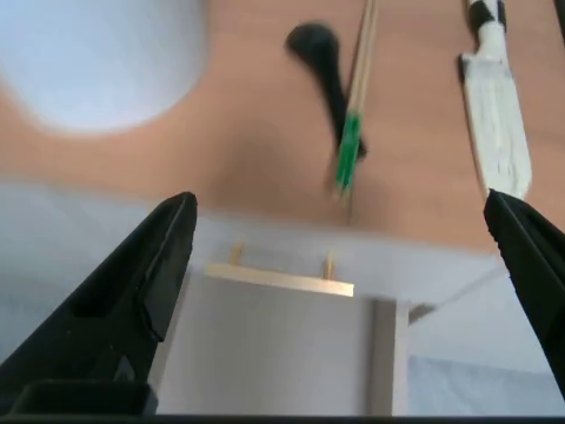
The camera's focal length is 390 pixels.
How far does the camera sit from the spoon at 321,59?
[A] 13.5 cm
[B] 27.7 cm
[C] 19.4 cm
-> B
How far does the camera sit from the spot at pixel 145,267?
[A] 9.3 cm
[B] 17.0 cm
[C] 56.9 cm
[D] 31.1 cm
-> A
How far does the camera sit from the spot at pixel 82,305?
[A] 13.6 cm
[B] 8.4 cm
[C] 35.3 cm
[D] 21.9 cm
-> B
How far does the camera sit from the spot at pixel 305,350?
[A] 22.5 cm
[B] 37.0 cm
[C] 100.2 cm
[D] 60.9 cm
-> D
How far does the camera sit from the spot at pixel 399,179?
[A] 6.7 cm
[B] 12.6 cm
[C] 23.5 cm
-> C
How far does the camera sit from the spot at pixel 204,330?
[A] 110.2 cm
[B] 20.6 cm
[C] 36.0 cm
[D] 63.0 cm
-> D
